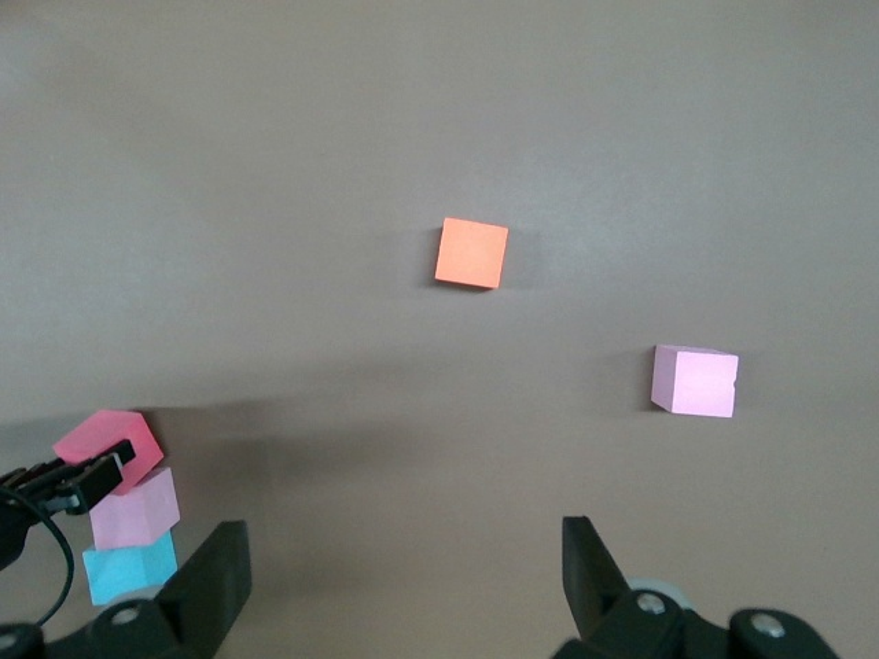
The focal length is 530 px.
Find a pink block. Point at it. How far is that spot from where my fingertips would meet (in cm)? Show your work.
Where the fingertips would meet: at (407, 525), depth ≈ 16.4 cm
Pink block: at (694, 378), depth ≈ 51.4 cm
Ahead = object depth - fingertip depth = 51.4 - 16.4 = 35.0 cm
Right of the fingertips ≈ 25.5 cm
Down from the fingertips ≈ -1.5 cm
Straight-line distance = sqrt(ahead^2 + right^2 + down^2) = sqrt(35.0^2 + 25.5^2 + (-1.5)^2) = 43.3 cm
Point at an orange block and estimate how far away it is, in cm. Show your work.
Location: (471, 246)
Opposite edges: (439, 248), (503, 258)
Apparent size = sqrt((503 - 439)^2 + (258 - 248)^2) = 65 px
True size ≈ 6.2 cm
Distance from the camera = focal length * true size / apparent size = 530 * 6.2 / 65 = 50.6 cm
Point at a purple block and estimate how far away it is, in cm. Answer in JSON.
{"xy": [135, 518], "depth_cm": 52.9}
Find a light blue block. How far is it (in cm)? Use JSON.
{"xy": [124, 570], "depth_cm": 53.4}
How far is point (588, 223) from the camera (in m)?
0.563
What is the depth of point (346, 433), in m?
0.588
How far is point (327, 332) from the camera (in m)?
0.580
